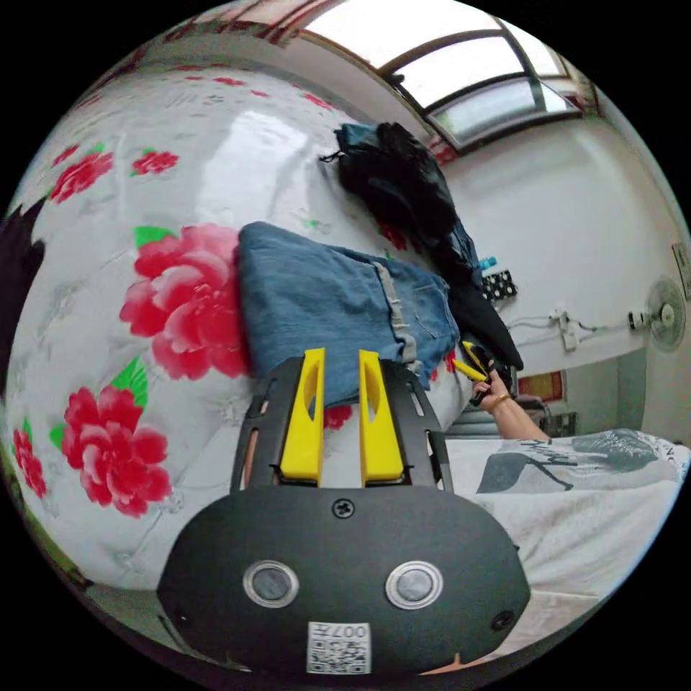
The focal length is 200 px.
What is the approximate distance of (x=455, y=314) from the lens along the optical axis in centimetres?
74.6

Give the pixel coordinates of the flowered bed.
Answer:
[209,158]

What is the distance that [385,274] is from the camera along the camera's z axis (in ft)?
1.330

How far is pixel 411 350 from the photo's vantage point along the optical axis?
1.285 feet

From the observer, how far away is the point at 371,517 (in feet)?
0.142

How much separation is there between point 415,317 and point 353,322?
0.715 ft

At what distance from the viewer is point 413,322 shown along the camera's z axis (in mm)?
454

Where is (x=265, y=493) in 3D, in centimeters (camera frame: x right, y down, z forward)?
(-2.4, 4.2, 4.7)

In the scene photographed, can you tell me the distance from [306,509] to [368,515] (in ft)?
0.056

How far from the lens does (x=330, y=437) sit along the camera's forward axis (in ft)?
0.889

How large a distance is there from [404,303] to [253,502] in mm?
459

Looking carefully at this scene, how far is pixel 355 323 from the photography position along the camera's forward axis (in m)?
0.322

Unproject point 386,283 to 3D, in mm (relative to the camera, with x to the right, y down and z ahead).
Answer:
(79, -138, 400)

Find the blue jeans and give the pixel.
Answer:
[317, 306]

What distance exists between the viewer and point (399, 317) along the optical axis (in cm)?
40.4

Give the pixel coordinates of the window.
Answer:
(432, 43)
